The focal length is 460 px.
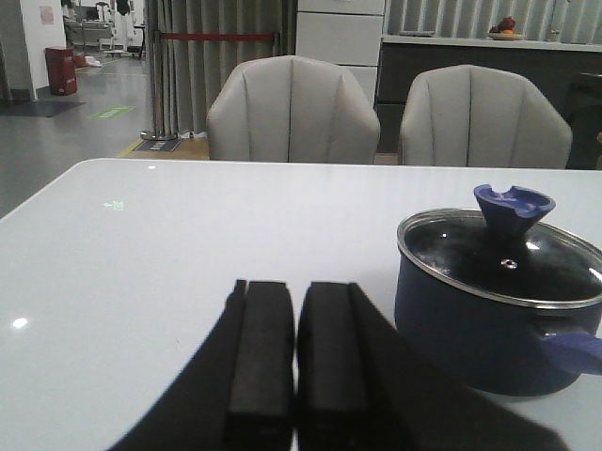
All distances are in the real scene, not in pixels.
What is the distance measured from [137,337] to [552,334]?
0.324m

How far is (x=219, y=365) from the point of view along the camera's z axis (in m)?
0.080

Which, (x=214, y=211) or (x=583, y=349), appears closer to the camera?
(x=583, y=349)

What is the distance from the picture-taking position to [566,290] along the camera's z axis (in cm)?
33.0

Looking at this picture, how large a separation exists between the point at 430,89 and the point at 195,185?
2.803ft

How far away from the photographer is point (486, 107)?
53.85 inches

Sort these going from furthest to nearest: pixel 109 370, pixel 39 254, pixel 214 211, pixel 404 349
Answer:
pixel 214 211 → pixel 39 254 → pixel 109 370 → pixel 404 349

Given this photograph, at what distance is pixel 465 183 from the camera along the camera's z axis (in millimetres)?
838

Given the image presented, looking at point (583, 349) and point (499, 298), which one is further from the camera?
point (499, 298)

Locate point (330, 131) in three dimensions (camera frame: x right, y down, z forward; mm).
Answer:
(85, -217, 1356)

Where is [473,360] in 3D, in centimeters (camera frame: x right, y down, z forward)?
(12.9, 11.7, 34.9)

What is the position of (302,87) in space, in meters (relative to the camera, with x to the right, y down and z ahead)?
(0.002, -0.348, 1.372)

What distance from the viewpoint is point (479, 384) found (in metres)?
0.355

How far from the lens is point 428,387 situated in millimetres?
74

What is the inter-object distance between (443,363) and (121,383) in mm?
249

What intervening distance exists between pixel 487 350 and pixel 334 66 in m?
1.168

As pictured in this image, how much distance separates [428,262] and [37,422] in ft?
1.006

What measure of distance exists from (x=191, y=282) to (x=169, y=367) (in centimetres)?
13.0

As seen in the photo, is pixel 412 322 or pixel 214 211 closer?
pixel 412 322

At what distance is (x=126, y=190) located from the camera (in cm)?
72.3

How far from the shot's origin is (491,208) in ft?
1.194

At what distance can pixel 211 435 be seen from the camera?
6.3 centimetres

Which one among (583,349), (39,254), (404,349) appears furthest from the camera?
(39,254)
